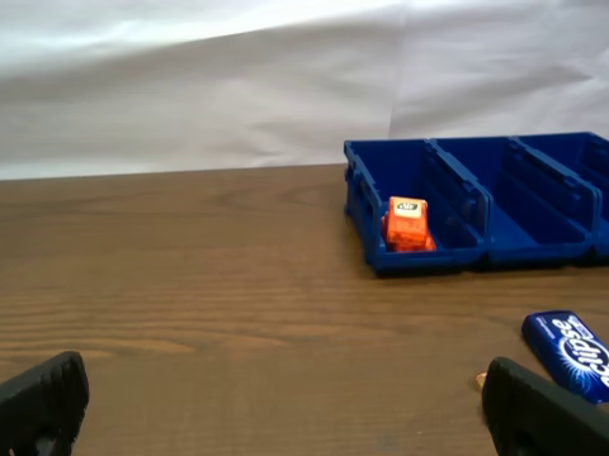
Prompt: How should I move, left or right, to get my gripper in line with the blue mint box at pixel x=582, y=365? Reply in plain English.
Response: Looks like right.

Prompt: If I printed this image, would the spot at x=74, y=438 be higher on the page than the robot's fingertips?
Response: No.

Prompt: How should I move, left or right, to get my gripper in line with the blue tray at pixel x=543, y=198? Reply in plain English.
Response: Looks like right.

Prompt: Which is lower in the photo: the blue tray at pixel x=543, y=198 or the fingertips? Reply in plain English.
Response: In the photo, the fingertips appear lower than the blue tray at pixel x=543, y=198.

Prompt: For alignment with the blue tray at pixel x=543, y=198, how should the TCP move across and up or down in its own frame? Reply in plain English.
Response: The in-plane displacement from the gripper axis to the blue tray at pixel x=543, y=198 amounts to 0.253 m right and 0.085 m down.

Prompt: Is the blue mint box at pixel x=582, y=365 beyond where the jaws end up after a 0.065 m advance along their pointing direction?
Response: yes

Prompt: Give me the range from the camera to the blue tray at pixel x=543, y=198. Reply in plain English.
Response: Approximately 0.418 m.

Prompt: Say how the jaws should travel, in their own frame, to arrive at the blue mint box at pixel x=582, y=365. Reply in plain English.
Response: You'd move 0.195 m right, 0.128 m down and 0.144 m forward.

